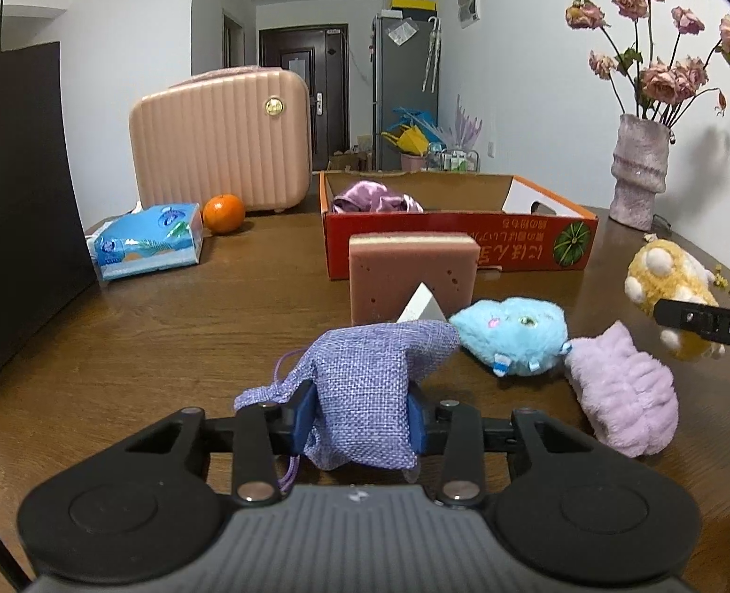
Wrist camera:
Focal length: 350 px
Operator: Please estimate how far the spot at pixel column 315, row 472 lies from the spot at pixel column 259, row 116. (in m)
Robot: 0.482 m.
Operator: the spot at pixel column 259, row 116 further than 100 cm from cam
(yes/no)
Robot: No.
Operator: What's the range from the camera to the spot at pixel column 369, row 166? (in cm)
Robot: 393.1 cm.
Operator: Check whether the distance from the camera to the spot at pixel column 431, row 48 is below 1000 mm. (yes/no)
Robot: No.
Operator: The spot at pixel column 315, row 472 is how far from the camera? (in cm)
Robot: 16.8 cm.
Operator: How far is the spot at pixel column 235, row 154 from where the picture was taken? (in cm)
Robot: 48.3 cm.
